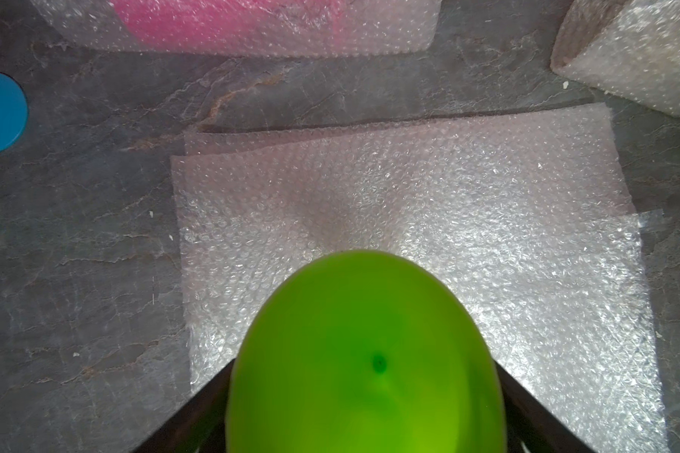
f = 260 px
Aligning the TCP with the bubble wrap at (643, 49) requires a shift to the right.
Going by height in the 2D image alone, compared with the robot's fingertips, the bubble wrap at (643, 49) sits higher.
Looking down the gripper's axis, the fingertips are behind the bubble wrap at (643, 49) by 175 mm.
